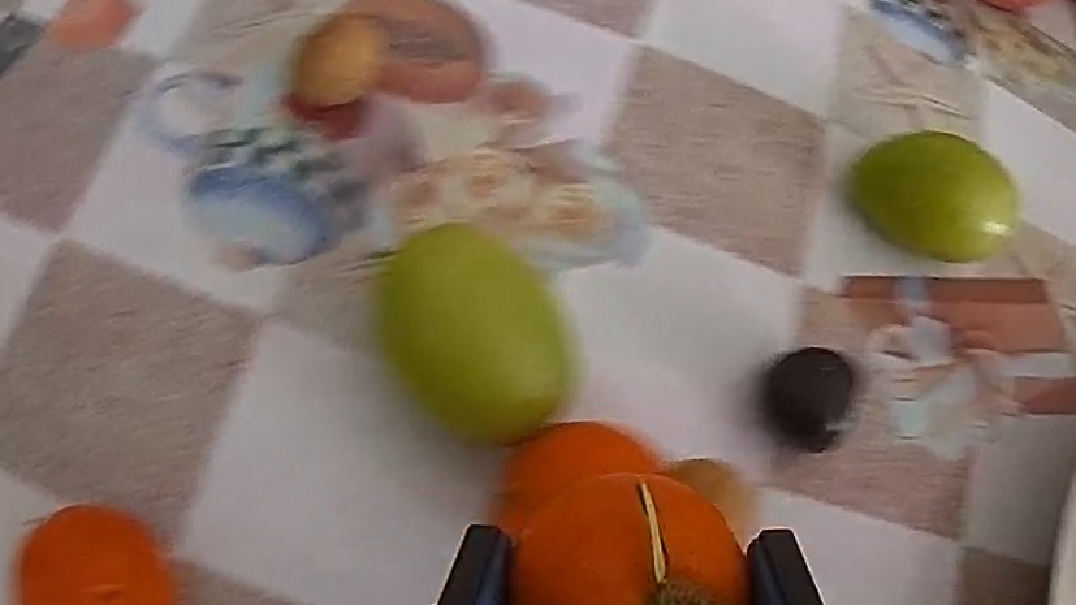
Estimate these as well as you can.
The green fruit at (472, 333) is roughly 4 centimetres across.
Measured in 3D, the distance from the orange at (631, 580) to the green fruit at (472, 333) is 7 centimetres.
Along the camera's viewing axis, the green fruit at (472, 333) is 16 centimetres out.
